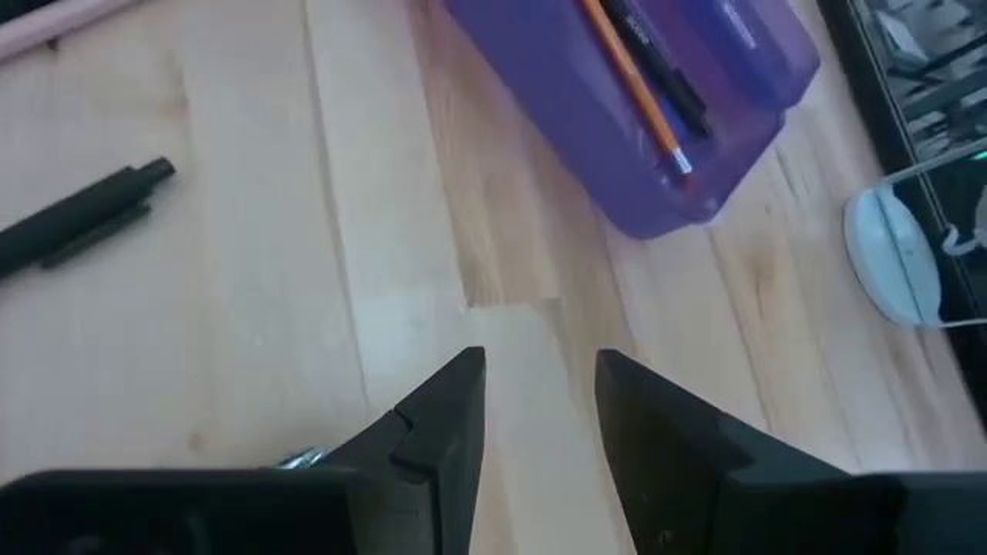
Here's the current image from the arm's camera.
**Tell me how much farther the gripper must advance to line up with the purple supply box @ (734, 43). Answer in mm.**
The axial distance from the jaws to the purple supply box @ (734, 43) is 216mm.

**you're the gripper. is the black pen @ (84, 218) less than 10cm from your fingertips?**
no

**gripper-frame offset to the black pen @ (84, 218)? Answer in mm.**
The fingertips will meet the black pen @ (84, 218) after a gripper-frame move of 125mm to the left, 24mm up and 39mm forward.

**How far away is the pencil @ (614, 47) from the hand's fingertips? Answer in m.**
The gap from the gripper tips to the pencil @ (614, 47) is around 0.226m.

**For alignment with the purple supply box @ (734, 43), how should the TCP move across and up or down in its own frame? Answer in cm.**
Aligning the claw with the purple supply box @ (734, 43) in the gripper's own frame takes 12.5cm to the right and 8.3cm up.

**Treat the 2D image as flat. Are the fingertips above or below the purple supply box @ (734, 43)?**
The fingertips appear below the purple supply box @ (734, 43) in the 2D image.

